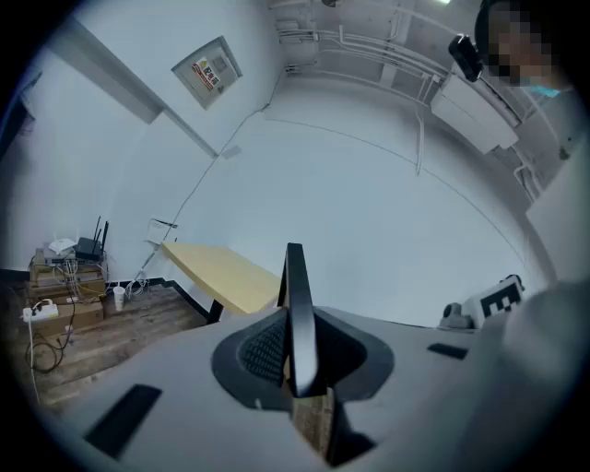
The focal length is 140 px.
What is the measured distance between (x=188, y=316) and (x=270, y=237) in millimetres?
1031

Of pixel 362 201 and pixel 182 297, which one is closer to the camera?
pixel 362 201

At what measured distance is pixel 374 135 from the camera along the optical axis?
40.85 inches

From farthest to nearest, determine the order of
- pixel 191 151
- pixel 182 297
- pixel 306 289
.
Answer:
1. pixel 182 297
2. pixel 191 151
3. pixel 306 289

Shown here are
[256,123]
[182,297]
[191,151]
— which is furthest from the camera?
[256,123]

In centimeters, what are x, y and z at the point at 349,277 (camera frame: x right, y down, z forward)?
(38.4, 30.6, 95.1)

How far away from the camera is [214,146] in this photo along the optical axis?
3.399ft

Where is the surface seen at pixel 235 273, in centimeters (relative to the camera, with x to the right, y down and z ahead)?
(-32.5, 19.9, 68.8)

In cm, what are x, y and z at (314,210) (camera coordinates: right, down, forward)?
(13.7, -19.3, 104.8)

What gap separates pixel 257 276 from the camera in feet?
2.661

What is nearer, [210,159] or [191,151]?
[191,151]

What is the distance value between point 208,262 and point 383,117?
1.977m

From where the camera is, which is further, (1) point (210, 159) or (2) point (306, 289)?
(1) point (210, 159)

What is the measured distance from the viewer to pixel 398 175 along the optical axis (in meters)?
0.969

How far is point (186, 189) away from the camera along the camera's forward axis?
1045 mm

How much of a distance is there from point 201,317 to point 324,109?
2.403 meters

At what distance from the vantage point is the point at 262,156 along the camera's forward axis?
118.3 cm

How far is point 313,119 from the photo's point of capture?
3.796ft

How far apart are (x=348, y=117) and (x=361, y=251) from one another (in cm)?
131.4

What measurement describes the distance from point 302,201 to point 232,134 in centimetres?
102.3

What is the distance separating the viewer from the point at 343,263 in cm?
97.0

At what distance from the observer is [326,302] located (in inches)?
37.52

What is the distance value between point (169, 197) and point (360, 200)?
5.196 feet
